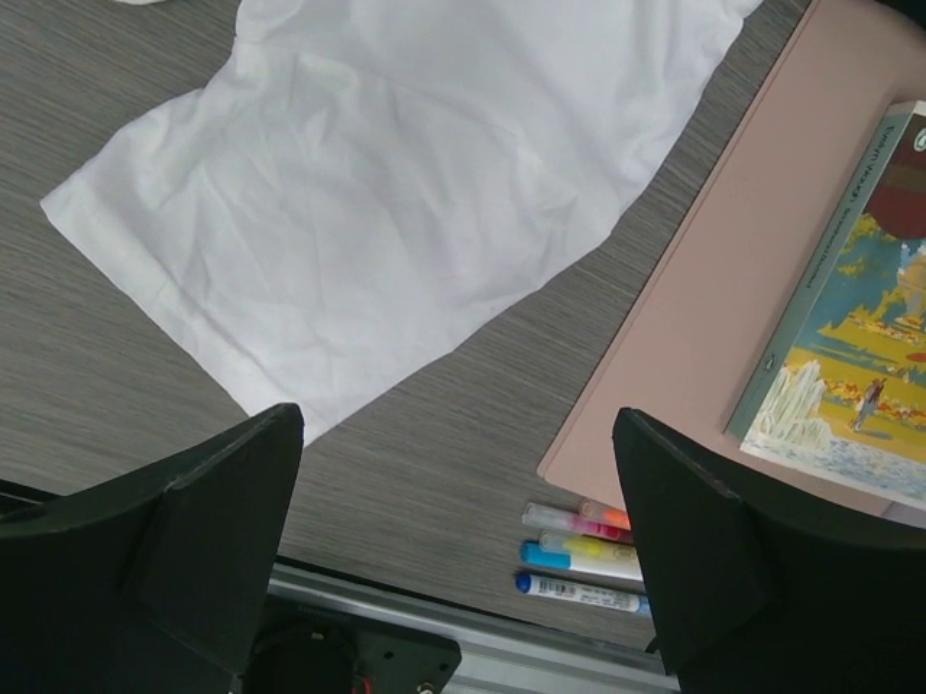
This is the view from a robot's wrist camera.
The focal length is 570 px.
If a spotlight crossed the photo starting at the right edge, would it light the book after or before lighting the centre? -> before
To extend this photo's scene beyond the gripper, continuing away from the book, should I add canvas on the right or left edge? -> left
